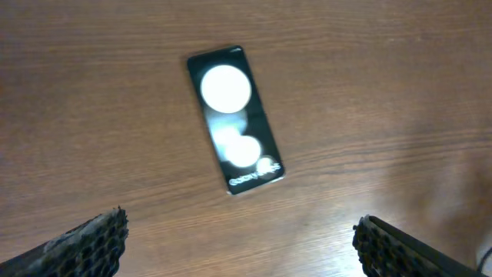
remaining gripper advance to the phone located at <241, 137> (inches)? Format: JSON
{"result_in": 7.3}
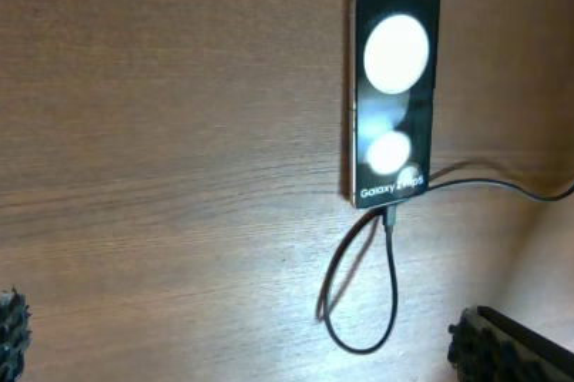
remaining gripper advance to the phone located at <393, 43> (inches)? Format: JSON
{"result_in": 10.3}
